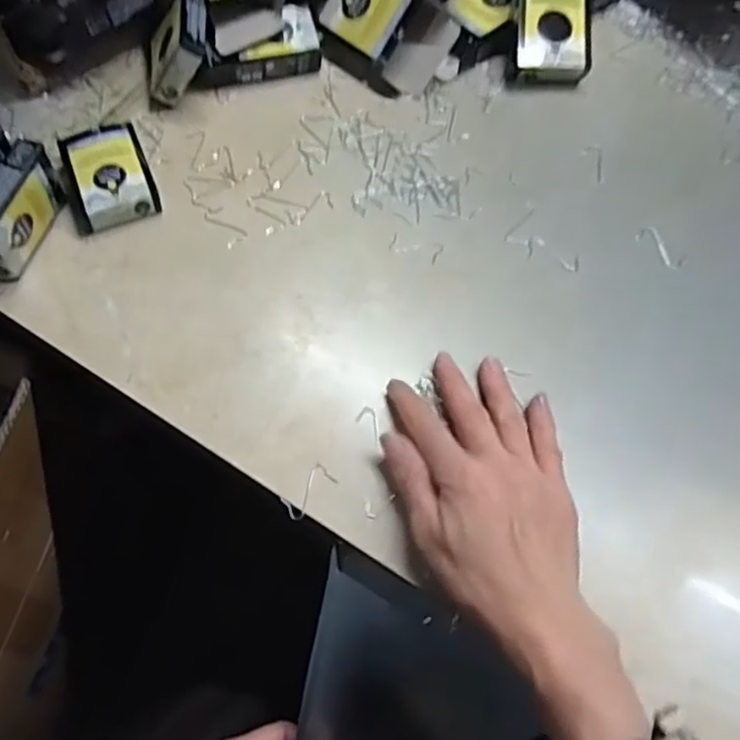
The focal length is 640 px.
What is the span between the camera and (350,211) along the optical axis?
45.7cm

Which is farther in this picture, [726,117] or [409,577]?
[726,117]

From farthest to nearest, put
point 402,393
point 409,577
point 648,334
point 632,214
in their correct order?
point 632,214 → point 648,334 → point 402,393 → point 409,577

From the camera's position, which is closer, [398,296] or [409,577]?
[409,577]

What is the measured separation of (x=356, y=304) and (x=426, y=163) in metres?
0.126

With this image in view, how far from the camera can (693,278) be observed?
1.494 ft

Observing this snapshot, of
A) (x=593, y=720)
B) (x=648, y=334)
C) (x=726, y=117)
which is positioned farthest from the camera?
(x=726, y=117)

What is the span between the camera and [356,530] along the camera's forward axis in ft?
1.177

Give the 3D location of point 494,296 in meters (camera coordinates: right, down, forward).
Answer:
(0.076, -0.046, 0.438)

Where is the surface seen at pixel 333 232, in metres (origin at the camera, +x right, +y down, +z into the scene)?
(-0.030, -0.094, 0.448)

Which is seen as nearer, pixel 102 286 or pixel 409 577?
pixel 409 577

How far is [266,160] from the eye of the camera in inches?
18.55

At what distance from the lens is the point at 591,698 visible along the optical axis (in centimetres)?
28.7

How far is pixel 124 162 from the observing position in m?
0.429

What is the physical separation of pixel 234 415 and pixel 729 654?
11.57 inches

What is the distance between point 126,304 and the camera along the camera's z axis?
0.406 meters

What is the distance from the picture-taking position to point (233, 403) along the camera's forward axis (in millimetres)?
385

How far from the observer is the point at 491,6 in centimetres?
53.0

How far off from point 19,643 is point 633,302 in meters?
0.543

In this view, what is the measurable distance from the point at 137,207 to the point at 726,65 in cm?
45.5

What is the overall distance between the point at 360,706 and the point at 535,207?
13.83 inches

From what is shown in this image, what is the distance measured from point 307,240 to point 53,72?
0.817 ft

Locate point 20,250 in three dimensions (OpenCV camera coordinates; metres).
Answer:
(-0.237, -0.081, 0.402)
